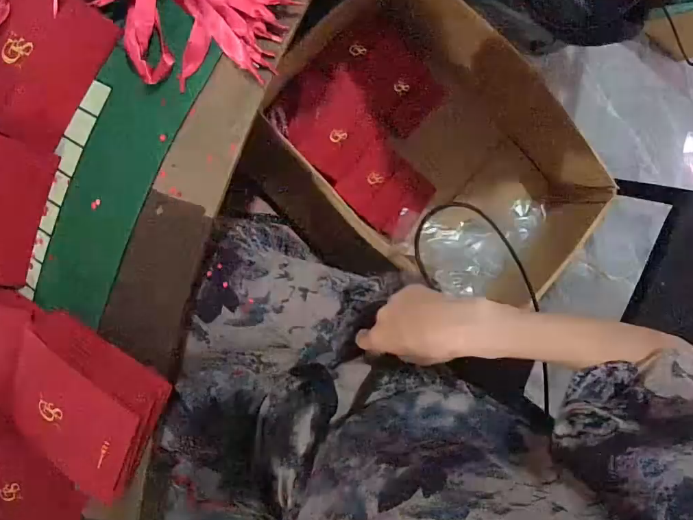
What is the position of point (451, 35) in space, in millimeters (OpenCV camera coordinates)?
(204, -446, 741)

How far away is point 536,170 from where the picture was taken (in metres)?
0.846

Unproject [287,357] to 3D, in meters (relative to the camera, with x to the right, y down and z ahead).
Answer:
(-0.071, 0.115, 0.490)

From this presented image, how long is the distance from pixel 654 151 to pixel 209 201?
1139mm

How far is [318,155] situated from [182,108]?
0.449 meters

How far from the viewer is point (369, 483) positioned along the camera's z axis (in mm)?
291

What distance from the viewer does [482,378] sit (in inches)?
22.01

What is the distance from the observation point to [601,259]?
92.6 centimetres

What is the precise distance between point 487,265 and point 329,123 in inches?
16.34

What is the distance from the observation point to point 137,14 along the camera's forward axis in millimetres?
295

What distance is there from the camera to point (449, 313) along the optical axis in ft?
1.105

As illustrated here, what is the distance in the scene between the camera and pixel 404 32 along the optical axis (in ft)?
2.410

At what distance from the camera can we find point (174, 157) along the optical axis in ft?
1.132

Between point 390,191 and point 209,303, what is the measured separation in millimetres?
489

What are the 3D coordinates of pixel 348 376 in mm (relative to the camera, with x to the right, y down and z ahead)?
(1, 134, 474)

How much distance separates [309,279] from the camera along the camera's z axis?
49.4 cm

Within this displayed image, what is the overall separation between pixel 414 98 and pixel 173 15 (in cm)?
56.7

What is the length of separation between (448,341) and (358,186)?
511mm
